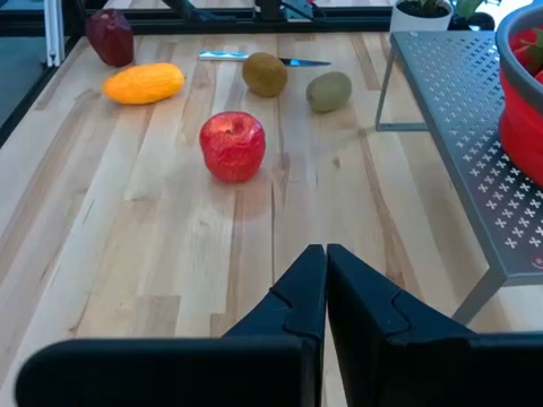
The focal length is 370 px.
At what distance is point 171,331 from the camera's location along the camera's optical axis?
33.6cm

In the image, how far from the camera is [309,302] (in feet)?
0.230

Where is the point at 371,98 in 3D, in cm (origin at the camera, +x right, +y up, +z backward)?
(15.5, 16.1, -55.7)

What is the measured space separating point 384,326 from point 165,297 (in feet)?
1.075

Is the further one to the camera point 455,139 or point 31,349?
point 31,349

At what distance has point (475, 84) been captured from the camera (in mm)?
338

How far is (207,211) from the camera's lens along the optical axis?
1.395ft

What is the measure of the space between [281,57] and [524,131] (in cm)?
49.7

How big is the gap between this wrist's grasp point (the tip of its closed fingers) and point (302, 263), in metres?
0.021

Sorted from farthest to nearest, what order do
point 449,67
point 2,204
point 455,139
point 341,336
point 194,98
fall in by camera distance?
point 194,98 > point 2,204 > point 449,67 > point 455,139 > point 341,336

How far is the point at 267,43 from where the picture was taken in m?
0.678

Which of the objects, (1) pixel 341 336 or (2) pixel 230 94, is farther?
(2) pixel 230 94

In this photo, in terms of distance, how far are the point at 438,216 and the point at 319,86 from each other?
24.2 centimetres

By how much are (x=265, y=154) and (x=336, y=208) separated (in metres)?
0.125

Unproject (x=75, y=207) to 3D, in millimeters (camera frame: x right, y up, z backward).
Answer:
(-224, -4, -437)

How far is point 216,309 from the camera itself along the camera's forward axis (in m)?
0.347

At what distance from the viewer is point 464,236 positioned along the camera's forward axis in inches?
15.21

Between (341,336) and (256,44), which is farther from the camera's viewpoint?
(256,44)

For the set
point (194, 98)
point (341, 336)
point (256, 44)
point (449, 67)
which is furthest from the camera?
point (256, 44)

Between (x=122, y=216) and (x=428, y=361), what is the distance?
42.5 cm

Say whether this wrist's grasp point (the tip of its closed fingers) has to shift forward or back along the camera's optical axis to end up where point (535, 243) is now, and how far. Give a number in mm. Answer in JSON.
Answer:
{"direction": "forward", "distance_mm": 112}

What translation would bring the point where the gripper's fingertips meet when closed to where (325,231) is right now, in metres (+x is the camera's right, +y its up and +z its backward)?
(0.041, -0.012, -0.292)

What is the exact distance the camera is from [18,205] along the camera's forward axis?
0.443m

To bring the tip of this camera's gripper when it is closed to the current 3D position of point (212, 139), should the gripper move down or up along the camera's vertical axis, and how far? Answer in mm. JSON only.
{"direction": "up", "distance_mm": 88}

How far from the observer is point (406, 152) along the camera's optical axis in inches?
18.74

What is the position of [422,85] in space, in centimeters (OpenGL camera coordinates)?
(14.4, 11.3, -34.0)

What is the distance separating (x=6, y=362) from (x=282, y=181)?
0.313 metres
